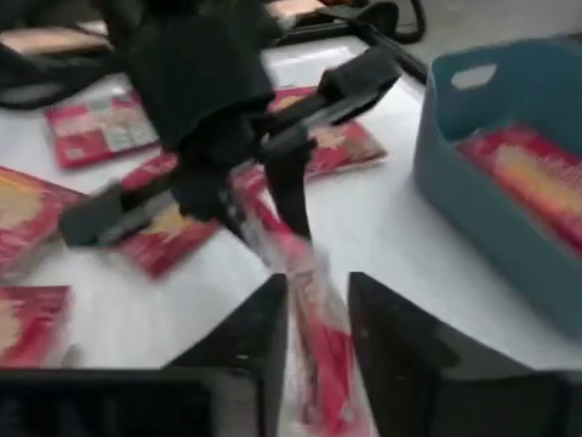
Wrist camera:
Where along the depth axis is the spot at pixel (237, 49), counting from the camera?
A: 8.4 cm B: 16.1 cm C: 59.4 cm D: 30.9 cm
B
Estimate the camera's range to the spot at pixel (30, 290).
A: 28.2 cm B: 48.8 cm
A
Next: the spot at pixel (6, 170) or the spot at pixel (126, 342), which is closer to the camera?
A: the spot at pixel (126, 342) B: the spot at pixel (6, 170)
A
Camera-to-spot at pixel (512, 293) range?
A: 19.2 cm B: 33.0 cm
B
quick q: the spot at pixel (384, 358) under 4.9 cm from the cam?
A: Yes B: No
B
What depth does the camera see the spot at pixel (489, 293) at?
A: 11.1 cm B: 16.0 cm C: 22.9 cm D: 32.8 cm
D
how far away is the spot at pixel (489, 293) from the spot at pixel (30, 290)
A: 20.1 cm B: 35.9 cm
B
